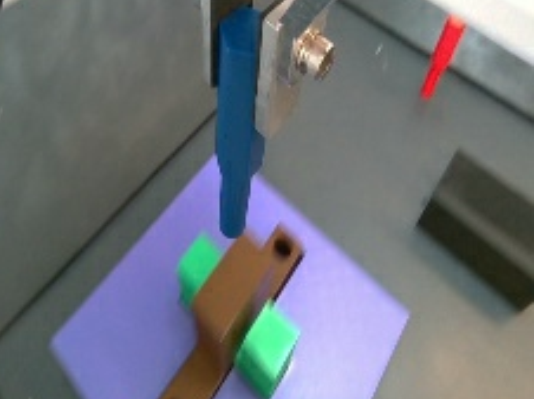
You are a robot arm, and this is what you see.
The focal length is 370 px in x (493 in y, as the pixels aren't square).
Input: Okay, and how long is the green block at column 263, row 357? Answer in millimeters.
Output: 56 millimeters
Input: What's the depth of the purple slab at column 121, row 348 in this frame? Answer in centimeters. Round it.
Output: 32 centimeters
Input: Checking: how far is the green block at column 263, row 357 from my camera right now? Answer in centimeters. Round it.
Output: 27 centimeters
